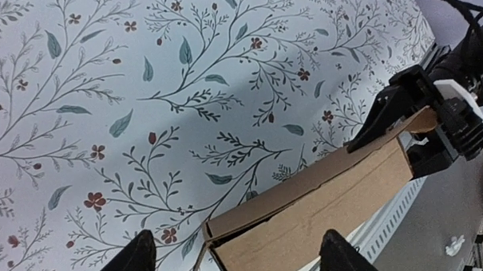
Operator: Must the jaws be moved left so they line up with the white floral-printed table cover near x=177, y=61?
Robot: yep
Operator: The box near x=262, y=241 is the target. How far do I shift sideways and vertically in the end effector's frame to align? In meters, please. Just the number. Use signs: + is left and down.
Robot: [-0.016, 0.068]
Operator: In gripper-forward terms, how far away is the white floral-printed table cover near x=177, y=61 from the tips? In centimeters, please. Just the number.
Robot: 20.8
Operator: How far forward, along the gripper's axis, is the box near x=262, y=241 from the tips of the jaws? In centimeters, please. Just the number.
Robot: 5.3
